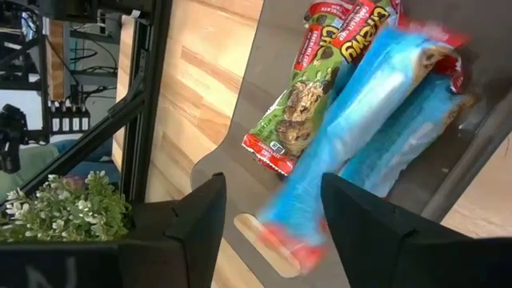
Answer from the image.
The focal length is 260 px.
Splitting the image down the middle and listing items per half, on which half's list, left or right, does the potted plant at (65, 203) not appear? Right
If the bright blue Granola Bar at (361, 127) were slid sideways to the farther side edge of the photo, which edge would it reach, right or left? Left
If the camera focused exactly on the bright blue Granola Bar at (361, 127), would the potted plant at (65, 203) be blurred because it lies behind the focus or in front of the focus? Behind the focus
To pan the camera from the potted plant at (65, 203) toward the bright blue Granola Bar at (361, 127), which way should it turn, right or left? Right
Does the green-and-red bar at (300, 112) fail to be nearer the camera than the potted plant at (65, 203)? No
